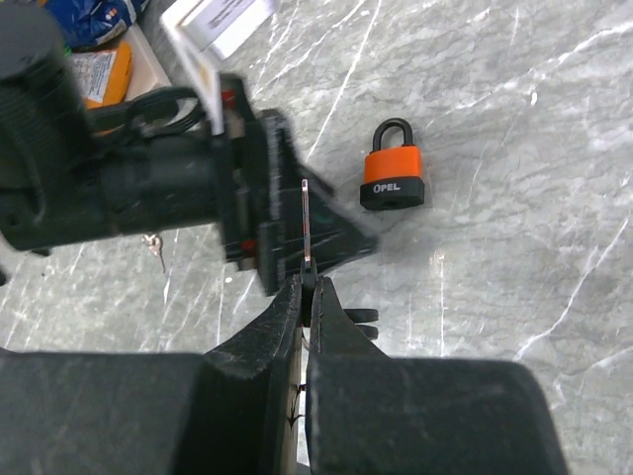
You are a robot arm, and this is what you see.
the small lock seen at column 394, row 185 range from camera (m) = 0.278
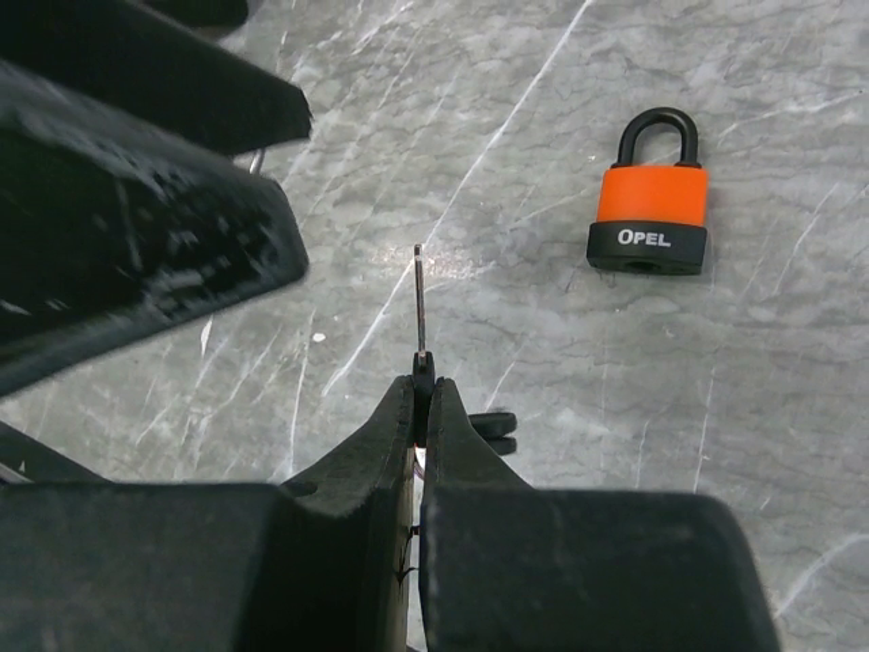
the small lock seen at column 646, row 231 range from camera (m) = 0.214
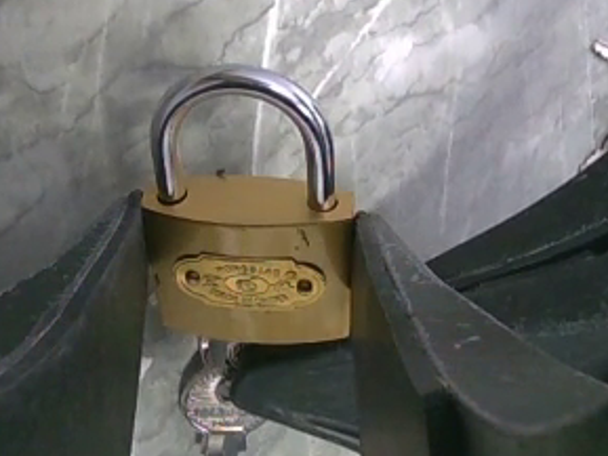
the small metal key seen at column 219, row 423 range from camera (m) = 0.179
